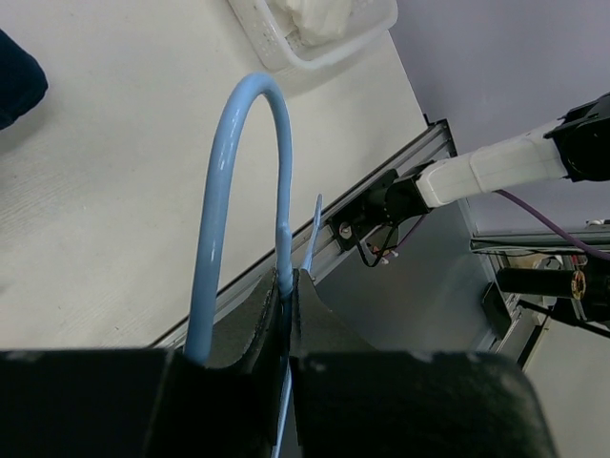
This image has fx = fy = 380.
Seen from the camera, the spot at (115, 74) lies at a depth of 46.2 cm.
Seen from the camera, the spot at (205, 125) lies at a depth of 52.7 cm.
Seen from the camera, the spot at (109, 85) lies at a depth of 45.7 cm.
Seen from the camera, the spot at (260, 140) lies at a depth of 57.8 cm.
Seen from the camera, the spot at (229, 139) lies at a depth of 8.4 cm.
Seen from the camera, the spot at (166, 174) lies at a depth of 49.4 cm.
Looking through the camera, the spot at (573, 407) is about 220.1 cm away.
